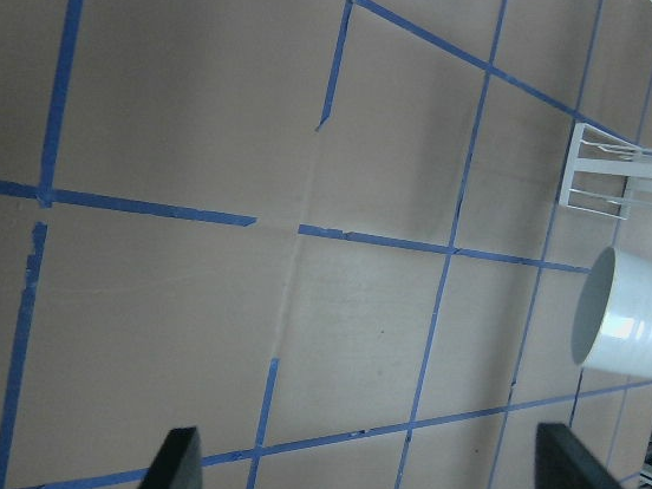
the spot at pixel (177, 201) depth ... 0.467 metres
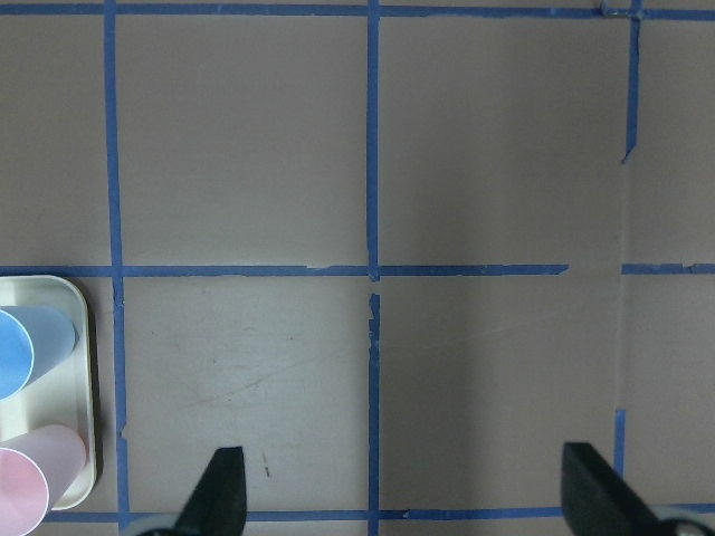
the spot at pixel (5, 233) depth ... 0.475 metres
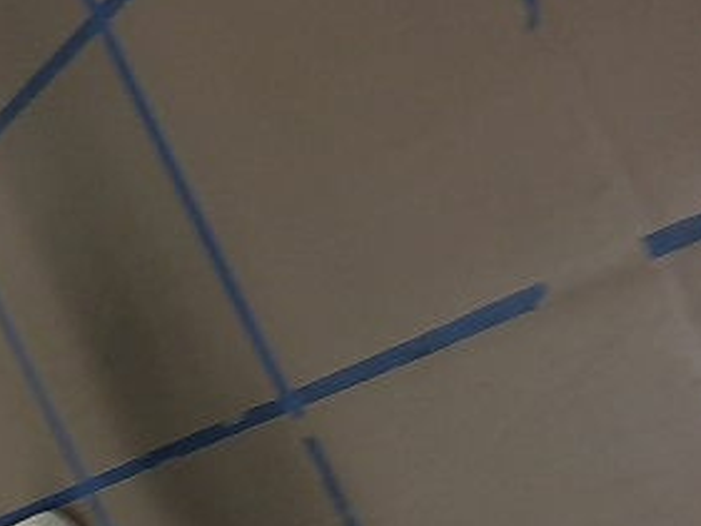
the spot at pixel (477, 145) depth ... 0.505 metres
